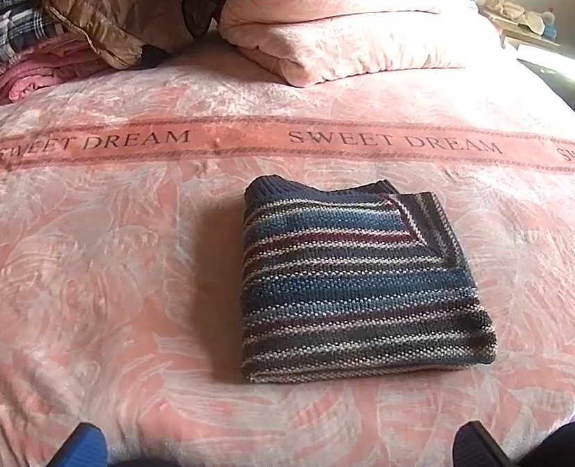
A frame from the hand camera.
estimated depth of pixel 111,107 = 83.9 cm
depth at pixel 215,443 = 34.7 cm
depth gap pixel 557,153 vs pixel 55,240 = 26.2 cm
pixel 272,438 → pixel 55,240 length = 41.6 cm
